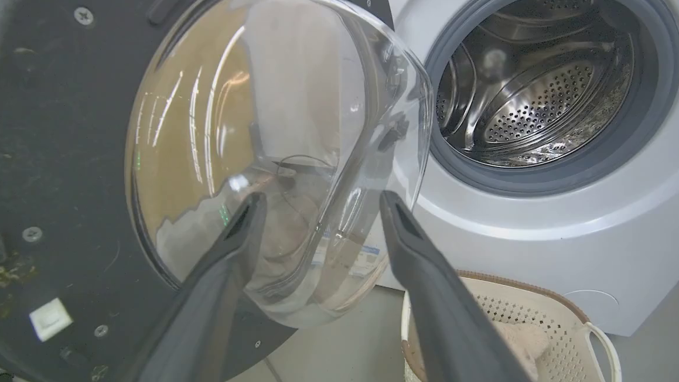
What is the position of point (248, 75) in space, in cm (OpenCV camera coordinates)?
(-6.0, -7.5, 18.4)

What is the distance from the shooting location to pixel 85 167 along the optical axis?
0.146m

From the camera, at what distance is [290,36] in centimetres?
18.9

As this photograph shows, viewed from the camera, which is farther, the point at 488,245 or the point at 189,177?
the point at 488,245

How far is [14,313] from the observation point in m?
0.135

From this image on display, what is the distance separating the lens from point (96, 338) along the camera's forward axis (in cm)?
17.3

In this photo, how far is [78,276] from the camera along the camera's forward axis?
0.513 ft

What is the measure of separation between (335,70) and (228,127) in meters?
0.085

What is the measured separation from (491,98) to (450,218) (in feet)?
1.403

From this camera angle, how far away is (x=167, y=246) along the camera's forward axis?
0.190 meters

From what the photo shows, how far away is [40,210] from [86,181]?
2.4 cm

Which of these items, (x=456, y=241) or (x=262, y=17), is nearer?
(x=262, y=17)

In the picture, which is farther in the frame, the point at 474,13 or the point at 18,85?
the point at 474,13

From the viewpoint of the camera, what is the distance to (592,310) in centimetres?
57.2

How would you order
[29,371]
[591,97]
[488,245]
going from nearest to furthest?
1. [29,371]
2. [488,245]
3. [591,97]

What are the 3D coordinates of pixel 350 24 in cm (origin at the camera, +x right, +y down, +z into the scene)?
(0.8, -12.0, 20.3)

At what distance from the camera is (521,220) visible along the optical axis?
53.1 centimetres

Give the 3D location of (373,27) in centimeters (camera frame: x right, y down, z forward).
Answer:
(2.6, -12.3, 21.2)

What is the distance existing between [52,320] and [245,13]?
212 millimetres

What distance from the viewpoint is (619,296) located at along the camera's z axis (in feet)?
1.763

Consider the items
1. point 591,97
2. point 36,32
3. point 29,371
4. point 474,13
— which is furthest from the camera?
point 591,97

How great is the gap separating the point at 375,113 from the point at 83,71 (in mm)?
180

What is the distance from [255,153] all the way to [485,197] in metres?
0.472
